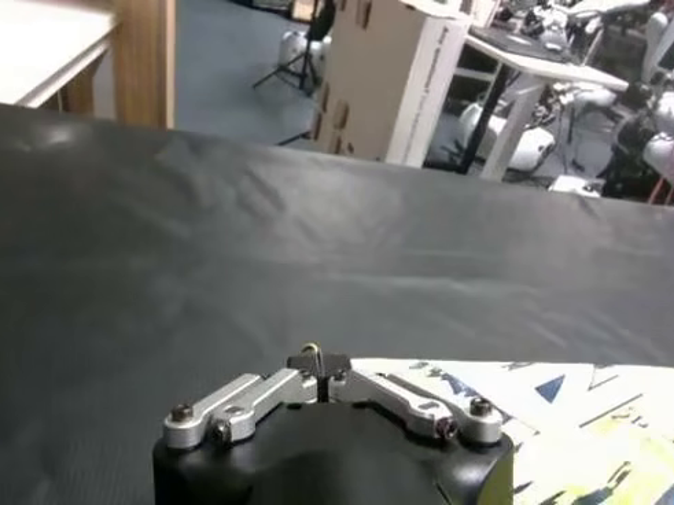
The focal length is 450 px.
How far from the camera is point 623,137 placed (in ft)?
6.542

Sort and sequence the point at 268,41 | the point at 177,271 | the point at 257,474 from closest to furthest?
the point at 257,474 < the point at 177,271 < the point at 268,41

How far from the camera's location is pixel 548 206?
0.513 metres

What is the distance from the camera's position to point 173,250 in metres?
0.306

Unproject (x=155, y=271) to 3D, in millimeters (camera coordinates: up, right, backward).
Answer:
(-12, -118, -285)

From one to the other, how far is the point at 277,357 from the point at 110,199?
0.191m

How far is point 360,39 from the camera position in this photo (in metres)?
1.345

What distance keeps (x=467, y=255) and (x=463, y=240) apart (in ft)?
0.078

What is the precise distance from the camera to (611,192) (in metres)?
2.120

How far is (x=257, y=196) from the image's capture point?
38.7cm

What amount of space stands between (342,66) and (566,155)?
8.043 feet

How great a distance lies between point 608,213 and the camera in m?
0.535

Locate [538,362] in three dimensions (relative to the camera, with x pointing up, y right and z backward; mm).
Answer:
(-73, 132, -307)

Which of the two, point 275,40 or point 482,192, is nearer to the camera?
point 482,192

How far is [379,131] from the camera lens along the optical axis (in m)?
1.221

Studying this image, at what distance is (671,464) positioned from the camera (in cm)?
24.5

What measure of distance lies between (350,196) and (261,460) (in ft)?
1.013

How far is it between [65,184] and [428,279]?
0.293 m

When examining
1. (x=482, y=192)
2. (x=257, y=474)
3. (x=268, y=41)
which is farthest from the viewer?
(x=268, y=41)

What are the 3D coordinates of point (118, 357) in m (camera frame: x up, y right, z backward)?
(-0.055, -0.114, -0.227)

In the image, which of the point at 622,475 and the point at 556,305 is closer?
the point at 622,475

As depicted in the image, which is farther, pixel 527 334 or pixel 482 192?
pixel 482 192

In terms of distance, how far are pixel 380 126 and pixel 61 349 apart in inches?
43.02
